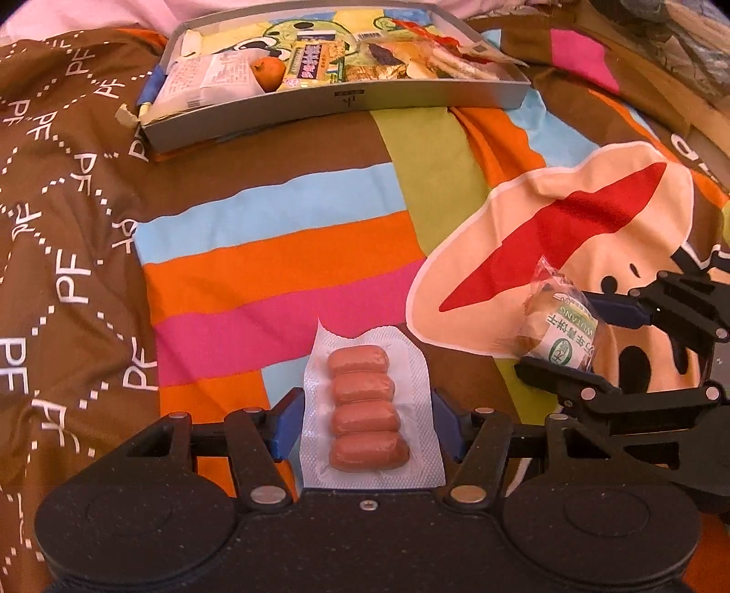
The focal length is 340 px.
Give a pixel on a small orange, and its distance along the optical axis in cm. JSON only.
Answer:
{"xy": [269, 73], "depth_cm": 22.9}

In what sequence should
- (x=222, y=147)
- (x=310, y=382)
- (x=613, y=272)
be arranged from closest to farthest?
(x=310, y=382) < (x=613, y=272) < (x=222, y=147)

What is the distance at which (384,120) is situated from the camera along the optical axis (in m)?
0.25

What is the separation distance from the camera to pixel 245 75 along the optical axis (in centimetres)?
20.7

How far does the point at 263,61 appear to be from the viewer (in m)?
0.23

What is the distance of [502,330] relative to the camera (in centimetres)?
20.2

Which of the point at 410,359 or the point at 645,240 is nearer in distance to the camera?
the point at 410,359

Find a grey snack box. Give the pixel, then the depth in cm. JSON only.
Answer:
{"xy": [338, 98], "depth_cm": 23.2}

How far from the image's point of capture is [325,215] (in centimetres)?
22.3

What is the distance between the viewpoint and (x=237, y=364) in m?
0.18

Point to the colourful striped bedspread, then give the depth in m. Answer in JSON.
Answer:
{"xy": [292, 256], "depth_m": 0.211}

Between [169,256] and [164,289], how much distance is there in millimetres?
23

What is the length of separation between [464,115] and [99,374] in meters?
0.34

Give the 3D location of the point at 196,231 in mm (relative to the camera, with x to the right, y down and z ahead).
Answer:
(-115, -55, 202)

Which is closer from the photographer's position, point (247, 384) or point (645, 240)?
point (247, 384)

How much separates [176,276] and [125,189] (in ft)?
0.30

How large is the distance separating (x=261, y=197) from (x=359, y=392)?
0.498 feet

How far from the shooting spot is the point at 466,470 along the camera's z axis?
7.0 centimetres

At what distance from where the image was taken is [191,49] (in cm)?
27.5

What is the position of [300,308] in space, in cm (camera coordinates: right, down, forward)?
(-4.1, -0.4, 20.2)
